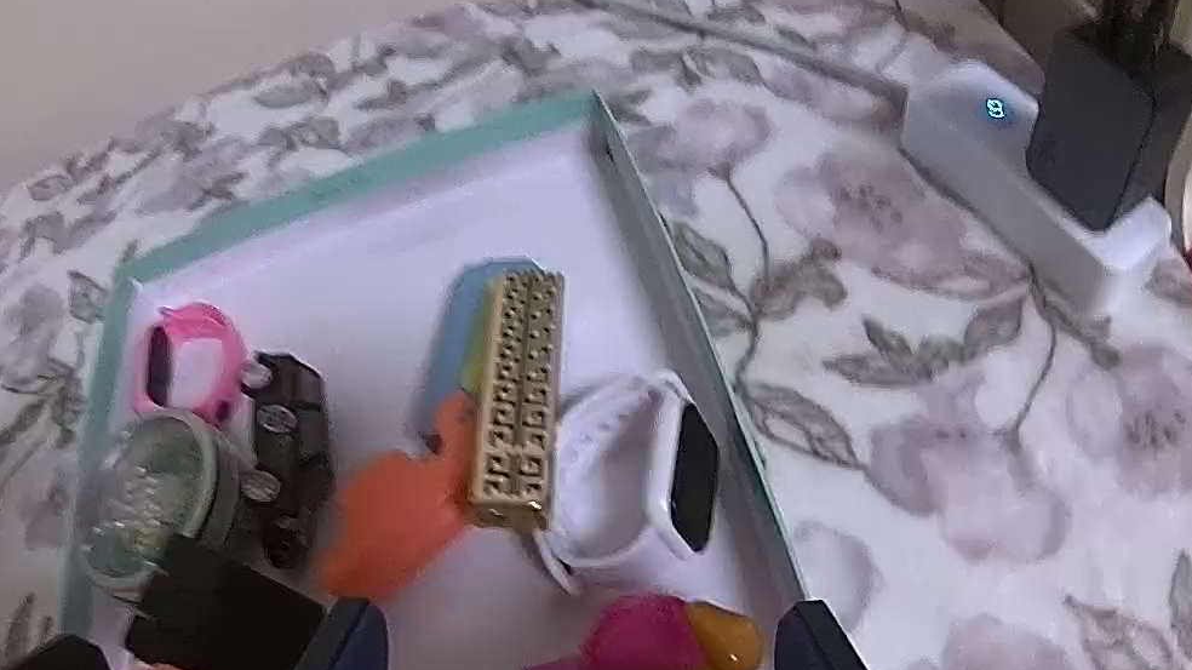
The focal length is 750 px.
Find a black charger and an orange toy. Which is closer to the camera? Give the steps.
Black charger: at (1101, 130), depth ≈ 17.9 cm
Orange toy: at (399, 511), depth ≈ 21.0 cm
Depths: 17.9 < 21.0
Closer: black charger
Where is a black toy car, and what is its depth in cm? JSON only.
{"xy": [290, 457], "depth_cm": 22.1}
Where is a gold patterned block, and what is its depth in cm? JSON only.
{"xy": [520, 433], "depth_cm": 20.1}
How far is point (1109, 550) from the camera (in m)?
0.183
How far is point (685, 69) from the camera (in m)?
0.331
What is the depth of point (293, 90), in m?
0.398
